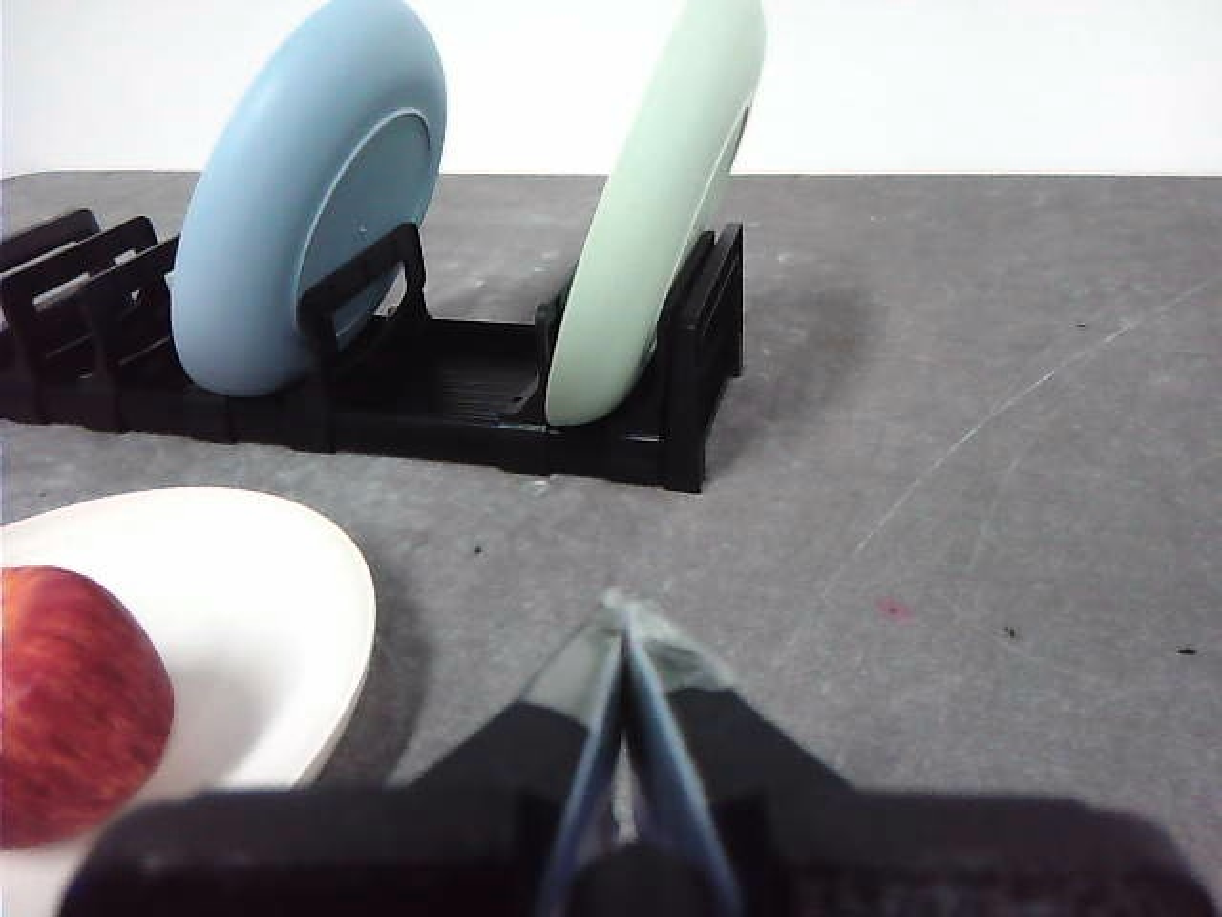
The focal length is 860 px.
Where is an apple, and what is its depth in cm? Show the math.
Pixel: (69, 698)
Opposite edges: (86, 577), (86, 830)
Apparent span = 830 - 577 = 253 px
Actual span ≈ 6.6 cm
Depth = focal length · actual span / apparent span = 860 · 6.6 / 253 = 22.4 cm
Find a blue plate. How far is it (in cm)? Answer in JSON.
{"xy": [304, 203], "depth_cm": 33.7}
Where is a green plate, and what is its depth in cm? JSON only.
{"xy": [657, 203], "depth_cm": 28.2}
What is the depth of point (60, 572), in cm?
24.0
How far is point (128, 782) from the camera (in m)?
0.23
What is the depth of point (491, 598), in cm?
32.0
